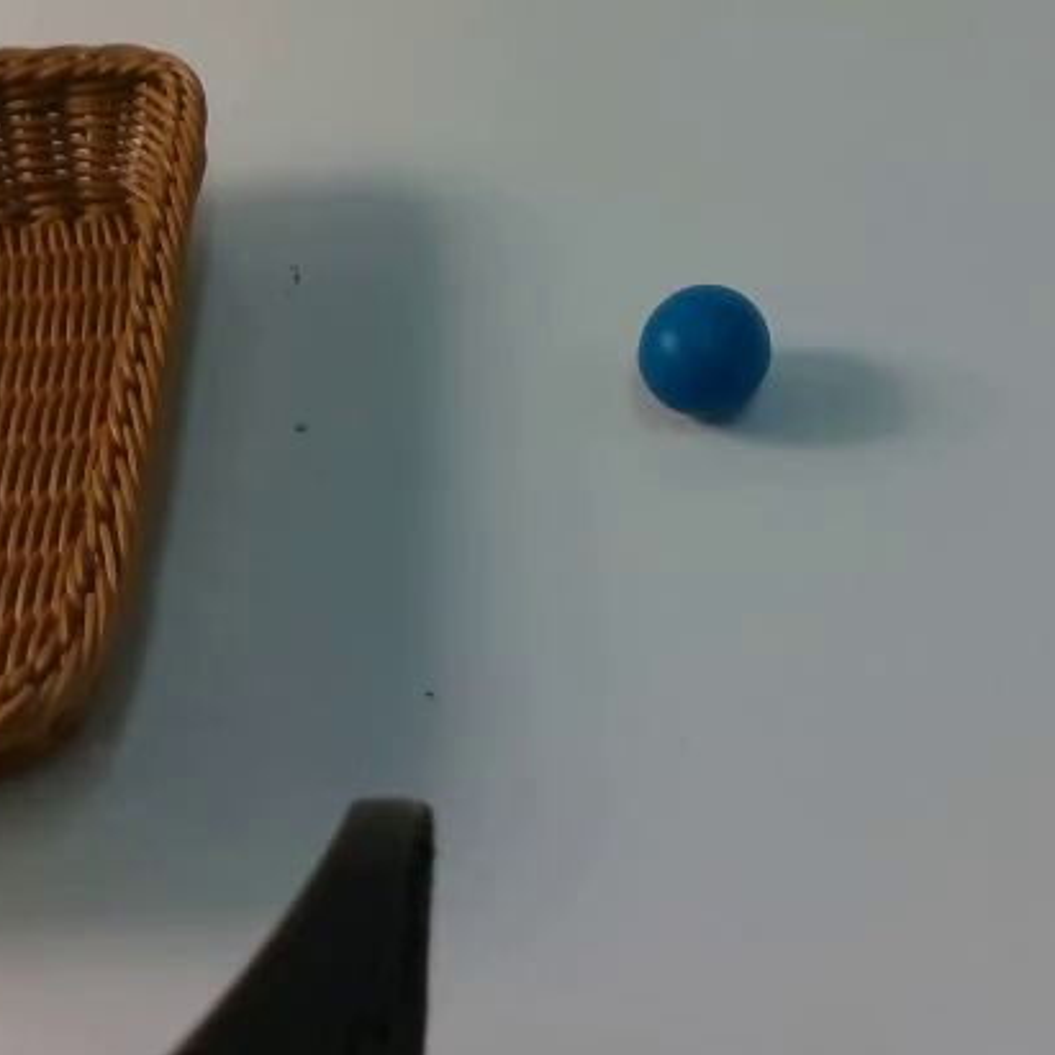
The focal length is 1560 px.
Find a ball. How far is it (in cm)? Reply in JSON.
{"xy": [704, 352], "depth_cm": 48.5}
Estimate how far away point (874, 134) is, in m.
0.586
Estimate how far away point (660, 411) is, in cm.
50.8
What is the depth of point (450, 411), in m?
0.516
